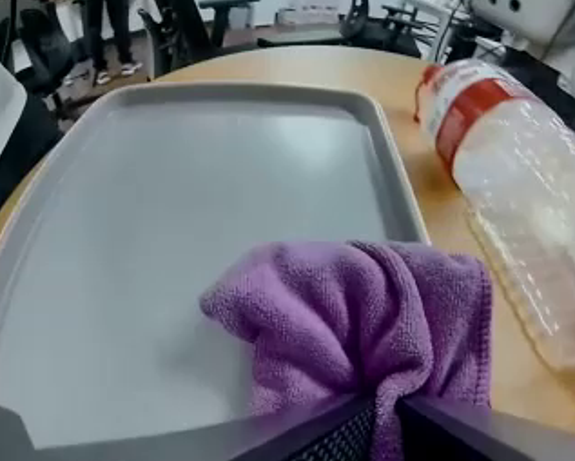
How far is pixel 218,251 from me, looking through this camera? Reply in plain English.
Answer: Pixel 218,251 is at a depth of 159 millimetres.
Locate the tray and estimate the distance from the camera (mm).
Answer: 182,225, 172 millimetres
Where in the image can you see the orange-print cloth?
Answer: This image doesn't seem to have an orange-print cloth in it.
